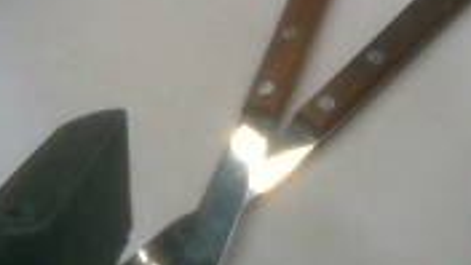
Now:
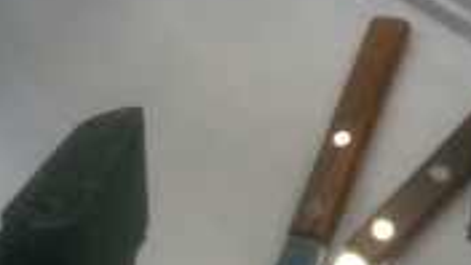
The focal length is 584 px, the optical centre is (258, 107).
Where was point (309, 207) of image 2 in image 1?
[260, 87]
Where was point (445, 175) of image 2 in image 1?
[380, 58]
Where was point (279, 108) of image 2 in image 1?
[232, 15]
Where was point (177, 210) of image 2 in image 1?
[140, 101]
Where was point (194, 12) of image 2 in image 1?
out of view
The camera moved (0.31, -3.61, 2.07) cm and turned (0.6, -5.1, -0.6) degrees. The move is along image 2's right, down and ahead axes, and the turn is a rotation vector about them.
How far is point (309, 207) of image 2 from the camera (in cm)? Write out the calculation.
In image 1: (260, 87)
Lens distortion: small
Corrected for the turn = (260, 87) rotated by (-0.6, 5.1, 0.6) degrees = (312, 93)
Disparity in y = 93 - 207 = -114 px
Pixels from centre = 93 - 107 = -14 px
Depth = (focal length * move down - pixels from centre * move ahead) / disparity = (584 * (-3.61) - (-14) * 2.07) / (-114) = (-2108.24 - (-28.98)) / (-114) = -2079.26 / (-114) = 18.2 cm
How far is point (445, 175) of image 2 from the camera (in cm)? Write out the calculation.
In image 1: (380, 58)
Lens distortion: small
Corrected for the turn = (380, 58) rotated by (-0.6, 5.1, 0.6) degrees = (436, 65)
Disparity in y = 65 - 175 = -110 px
Pixels from centre = 65 - 107 = -42 px
Depth = (focal length * move down - pixels from centre * move ahead) / disparity = (584 * (-3.61) - (-42) * 2.07) / (-110) = (-2108.24 - (-86.94)) / (-110) = -2021.3 / (-110) = 18.4 cm
